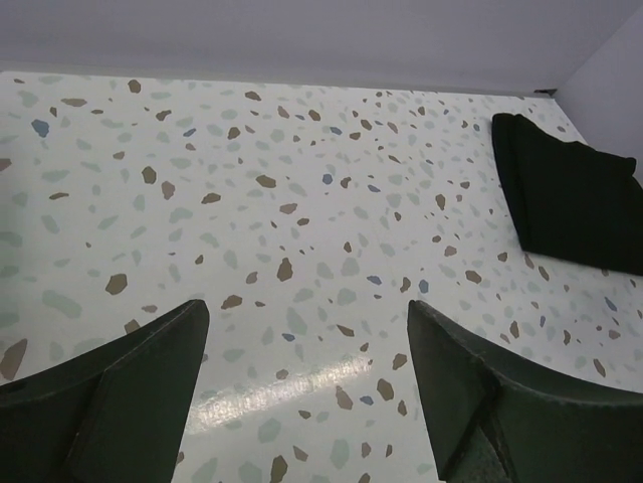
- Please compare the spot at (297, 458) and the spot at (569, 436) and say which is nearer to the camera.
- Looks like the spot at (569, 436).
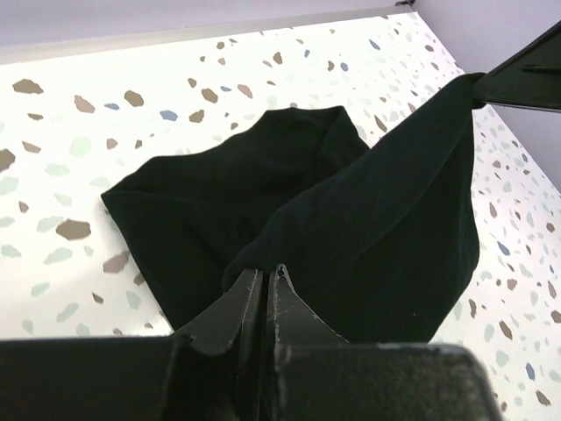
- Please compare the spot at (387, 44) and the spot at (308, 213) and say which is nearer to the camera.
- Looks like the spot at (308, 213).
